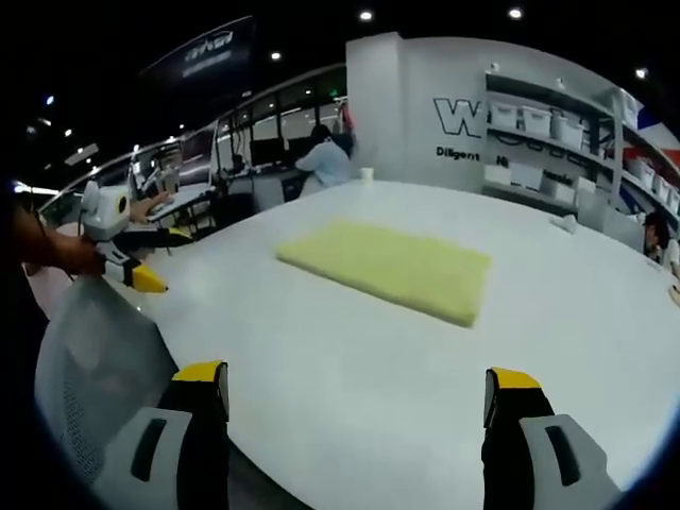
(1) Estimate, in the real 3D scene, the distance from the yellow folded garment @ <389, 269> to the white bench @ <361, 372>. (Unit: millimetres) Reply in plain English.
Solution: approx 196 mm
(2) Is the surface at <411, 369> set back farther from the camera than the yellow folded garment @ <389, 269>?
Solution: No
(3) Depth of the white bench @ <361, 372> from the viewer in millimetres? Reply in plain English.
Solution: Roughly 211 mm from the viewpoint.
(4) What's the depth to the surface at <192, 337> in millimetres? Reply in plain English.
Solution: Roughly 244 mm from the viewpoint.
